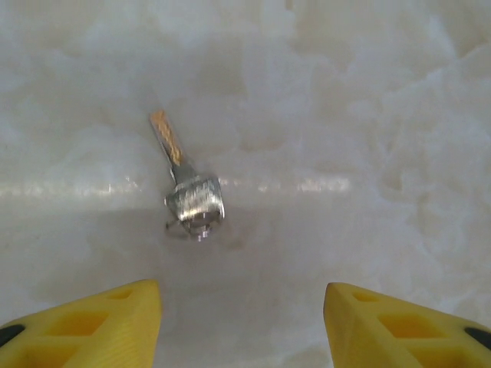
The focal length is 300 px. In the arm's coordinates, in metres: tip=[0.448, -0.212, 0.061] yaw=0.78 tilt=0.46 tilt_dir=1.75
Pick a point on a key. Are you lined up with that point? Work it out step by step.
Key: at (195, 202)
Going straight down, the gripper lands at: (216, 256)
Error right in the image ≈ -0.009 m
Error up in the image ≈ 0.024 m
Image right, in the arm's axes = (cos(yaw), sin(yaw)) = (cos(0.78), sin(0.78)) = (0.711, 0.703)
Image up, in the arm's axes = (-sin(yaw), cos(yaw)) = (-0.703, 0.711)
Move = error right × image right + error up × image up = -0.009 × (0.711, 0.703) + 0.024 × (-0.703, 0.711) = (-0.023, 0.011) m
New position = tip + move = (0.448, -0.212) + (-0.023, 0.011) = (0.425, -0.201) m
Distance to move = √((-0.023)² + 0.011²) = 0.025 m
Lined up (within 0.02 m)? 0.025 ≥ 0.02, so no
